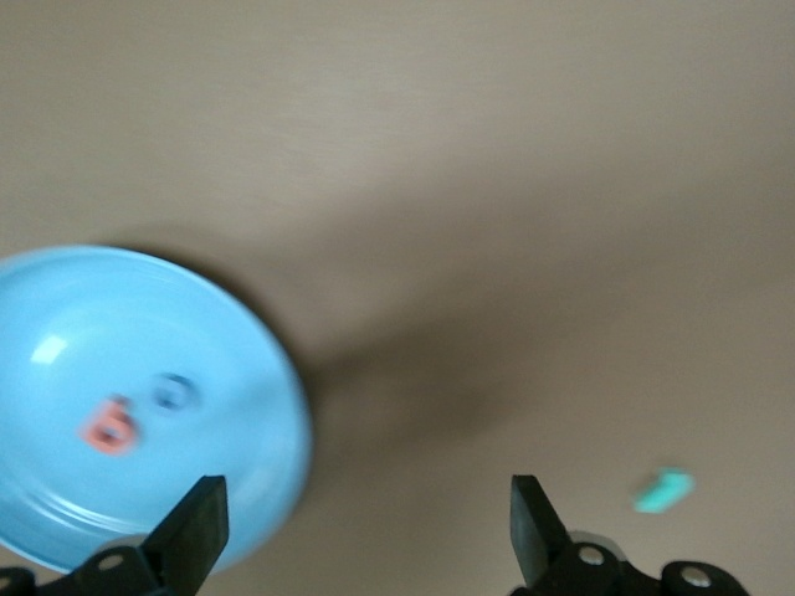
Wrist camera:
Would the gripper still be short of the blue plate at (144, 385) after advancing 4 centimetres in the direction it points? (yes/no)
Yes
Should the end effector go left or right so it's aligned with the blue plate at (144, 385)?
Left, judging by the image.
